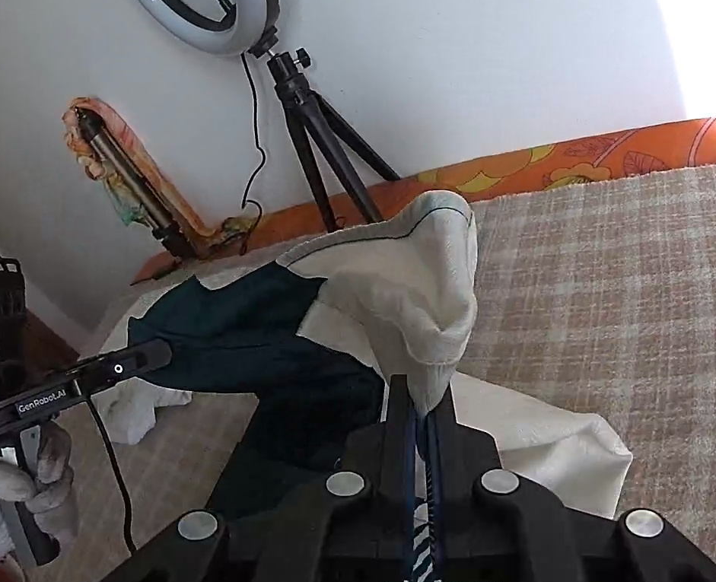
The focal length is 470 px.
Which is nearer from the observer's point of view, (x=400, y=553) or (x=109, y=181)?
(x=400, y=553)

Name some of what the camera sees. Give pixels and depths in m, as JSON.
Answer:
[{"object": "orange floral sheet", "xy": [635, 155], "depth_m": 0.354}]

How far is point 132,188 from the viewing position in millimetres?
686

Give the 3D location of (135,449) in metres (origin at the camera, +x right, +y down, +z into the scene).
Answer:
(-0.262, 0.184, 0.481)

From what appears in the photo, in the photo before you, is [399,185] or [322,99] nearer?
[322,99]

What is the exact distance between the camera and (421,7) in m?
0.370

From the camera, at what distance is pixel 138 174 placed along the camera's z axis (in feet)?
2.226

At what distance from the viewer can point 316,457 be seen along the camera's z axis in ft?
1.015

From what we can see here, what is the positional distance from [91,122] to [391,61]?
1.607ft

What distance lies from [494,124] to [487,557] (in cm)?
45.1

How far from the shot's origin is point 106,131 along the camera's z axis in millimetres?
631

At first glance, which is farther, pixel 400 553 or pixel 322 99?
pixel 322 99

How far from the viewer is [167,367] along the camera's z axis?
11.69 inches

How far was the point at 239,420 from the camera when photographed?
409 mm

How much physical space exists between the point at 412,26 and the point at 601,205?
0.783 feet

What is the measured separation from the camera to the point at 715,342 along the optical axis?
210 mm

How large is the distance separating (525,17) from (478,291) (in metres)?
0.245

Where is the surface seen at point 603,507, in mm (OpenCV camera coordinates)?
(117, 109, 190)
